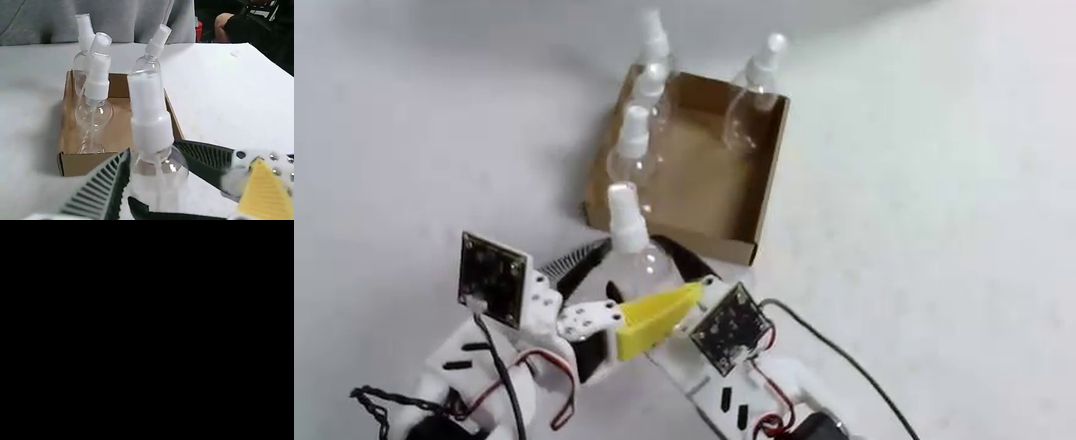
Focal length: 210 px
Looking at this photo, would you say point (125, 211) is nearer to the camera than point (285, 116)? True or false?
=> True
What's nearer the camera in this picture, the box @ (88, 162) or point (221, 133)?
=> The box @ (88, 162)
Which is closer: point (204, 121), point (26, 188)?
=> Point (26, 188)
How far do you reckon point (17, 198) is from the box @ (88, 162)? I need it in inches.
=> 3 in
Can you tell if point (17, 198) is more than 22 in away from the camera? True or false?
=> False
What is the distance between the camera and point (232, 102)? I need it in inches.
=> 18 in
What is the direct line distance between point (221, 133) and point (26, 188)? I need it in inches.
=> 12 in
